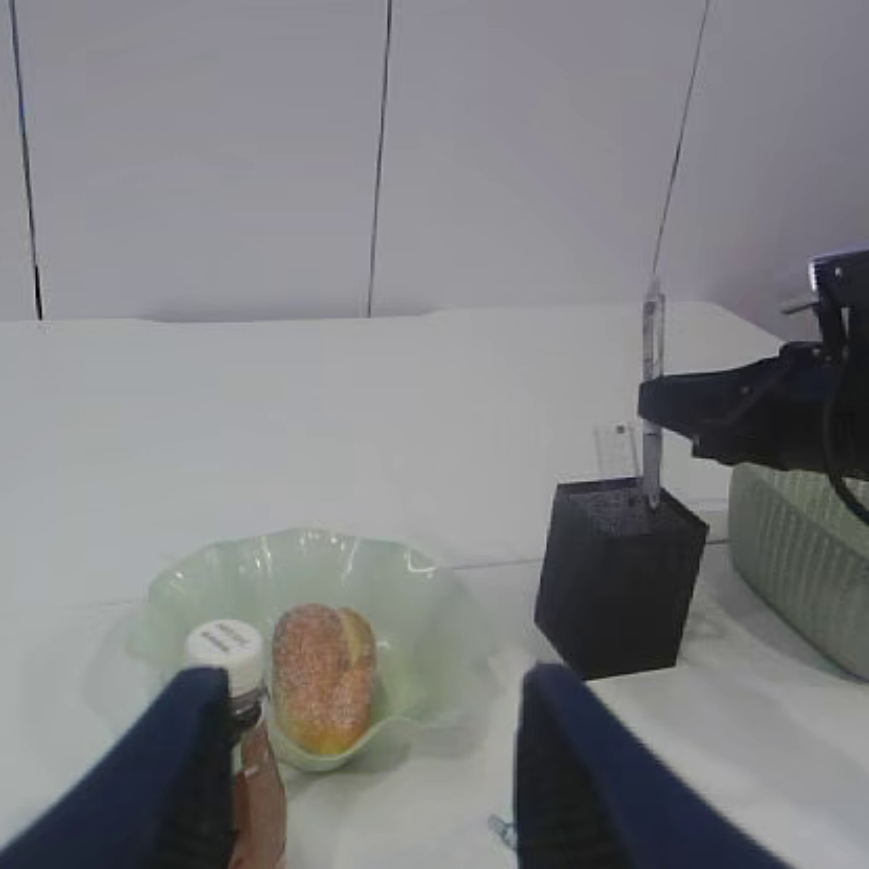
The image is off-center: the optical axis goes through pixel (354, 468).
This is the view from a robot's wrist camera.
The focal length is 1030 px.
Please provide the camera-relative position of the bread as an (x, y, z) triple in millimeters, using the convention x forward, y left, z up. (584, 19, -103)
